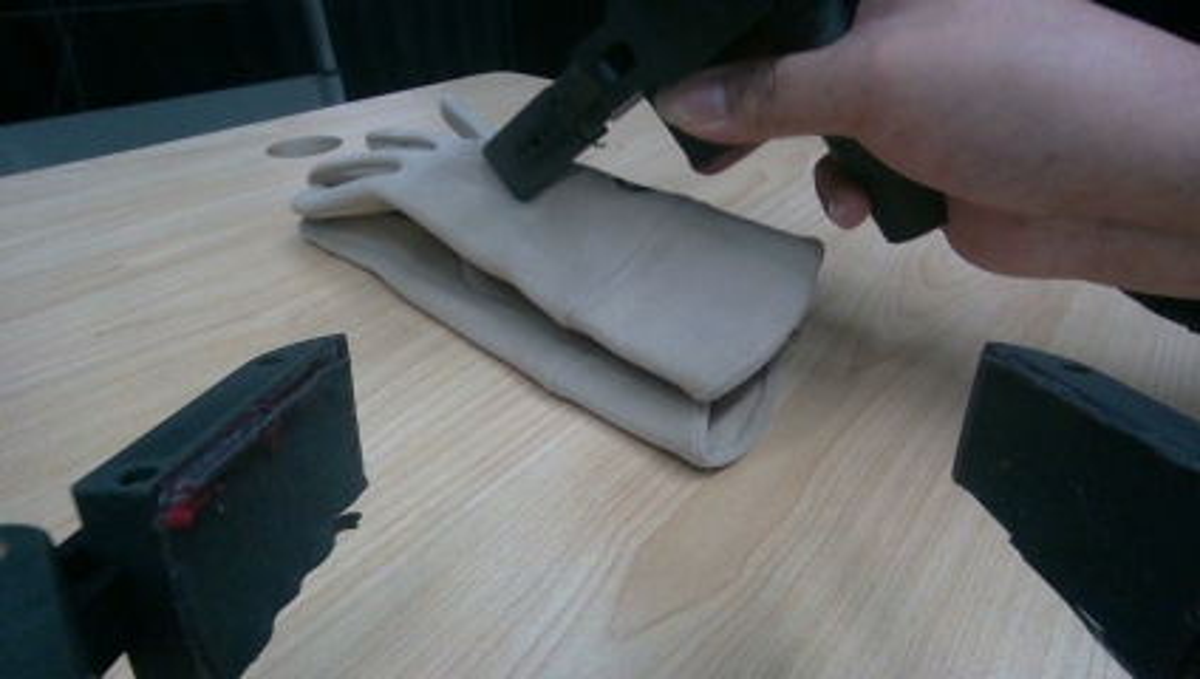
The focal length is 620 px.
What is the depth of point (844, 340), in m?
0.228
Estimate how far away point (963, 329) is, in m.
0.234
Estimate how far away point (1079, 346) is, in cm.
22.4
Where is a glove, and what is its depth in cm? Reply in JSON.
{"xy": [638, 284], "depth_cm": 19.6}
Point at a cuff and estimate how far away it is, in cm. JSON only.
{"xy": [737, 411], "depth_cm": 19.2}
